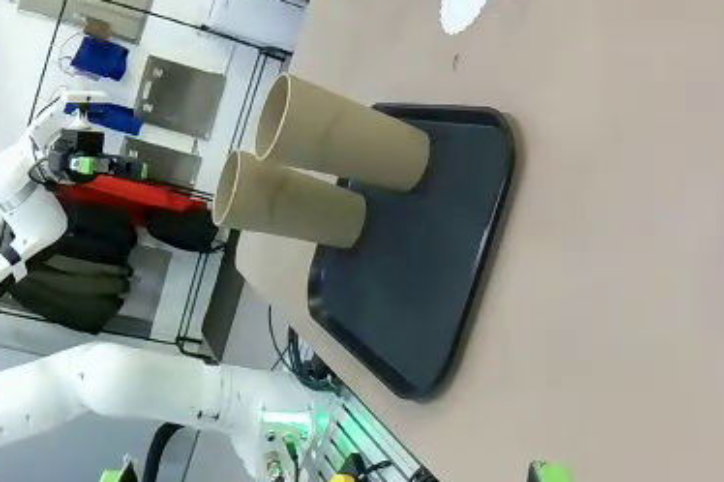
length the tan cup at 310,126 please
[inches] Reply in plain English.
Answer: It's 6.7 in long.
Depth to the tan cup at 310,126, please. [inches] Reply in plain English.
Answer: Somewhere near 24.3 in.
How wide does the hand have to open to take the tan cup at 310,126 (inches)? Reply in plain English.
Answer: About 2.7 in across.
